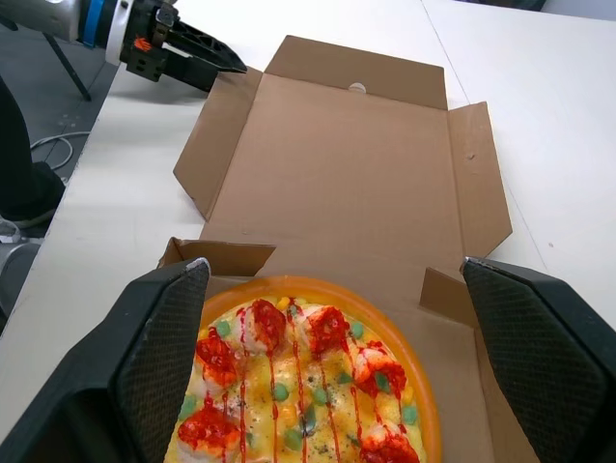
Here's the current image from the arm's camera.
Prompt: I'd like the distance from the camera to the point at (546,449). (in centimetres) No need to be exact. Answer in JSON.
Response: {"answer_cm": 7}

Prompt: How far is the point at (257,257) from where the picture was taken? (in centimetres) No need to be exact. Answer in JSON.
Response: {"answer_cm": 25}

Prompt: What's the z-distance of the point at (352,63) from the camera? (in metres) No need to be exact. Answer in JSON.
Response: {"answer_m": 0.41}

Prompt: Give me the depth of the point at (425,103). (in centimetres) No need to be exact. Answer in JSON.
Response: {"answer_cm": 41}

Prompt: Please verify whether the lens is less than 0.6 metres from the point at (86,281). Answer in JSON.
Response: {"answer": true}

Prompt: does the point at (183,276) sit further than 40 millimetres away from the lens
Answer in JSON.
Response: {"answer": true}

